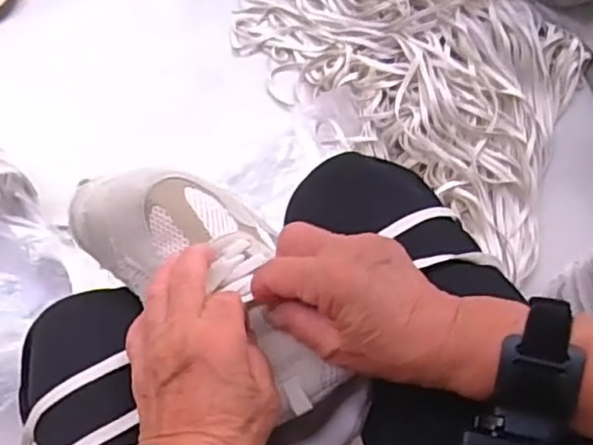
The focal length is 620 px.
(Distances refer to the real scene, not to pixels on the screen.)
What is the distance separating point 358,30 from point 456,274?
2.070 ft

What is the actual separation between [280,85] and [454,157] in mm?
286

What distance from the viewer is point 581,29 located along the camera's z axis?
954mm

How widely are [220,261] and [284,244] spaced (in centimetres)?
5.6

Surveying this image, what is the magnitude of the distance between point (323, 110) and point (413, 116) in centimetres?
13.6

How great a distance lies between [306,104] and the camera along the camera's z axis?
2.982 feet

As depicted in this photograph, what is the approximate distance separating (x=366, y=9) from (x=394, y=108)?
0.565ft

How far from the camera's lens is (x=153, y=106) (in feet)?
3.06

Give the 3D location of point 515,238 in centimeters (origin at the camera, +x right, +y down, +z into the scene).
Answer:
(29.4, 2.2, 81.7)

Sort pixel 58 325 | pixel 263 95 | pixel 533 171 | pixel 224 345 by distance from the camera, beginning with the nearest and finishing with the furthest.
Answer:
pixel 224 345 < pixel 58 325 < pixel 533 171 < pixel 263 95

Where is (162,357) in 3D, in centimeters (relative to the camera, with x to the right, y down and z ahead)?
(-6.7, 6.8, 31.1)

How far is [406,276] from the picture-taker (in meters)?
0.32

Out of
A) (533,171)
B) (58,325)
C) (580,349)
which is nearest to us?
(580,349)

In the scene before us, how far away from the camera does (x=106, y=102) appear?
937 mm

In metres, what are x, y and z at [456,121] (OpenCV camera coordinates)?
(0.215, -0.136, 0.832)

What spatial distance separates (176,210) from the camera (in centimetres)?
39.3

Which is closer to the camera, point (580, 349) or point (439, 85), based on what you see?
point (580, 349)

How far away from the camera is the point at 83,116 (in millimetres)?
926

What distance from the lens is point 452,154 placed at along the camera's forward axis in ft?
2.72

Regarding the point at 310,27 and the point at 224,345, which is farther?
the point at 310,27

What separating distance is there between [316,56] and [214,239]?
60.1 centimetres

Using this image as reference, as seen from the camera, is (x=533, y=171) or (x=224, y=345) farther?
(x=533, y=171)

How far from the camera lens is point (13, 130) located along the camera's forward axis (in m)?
0.91
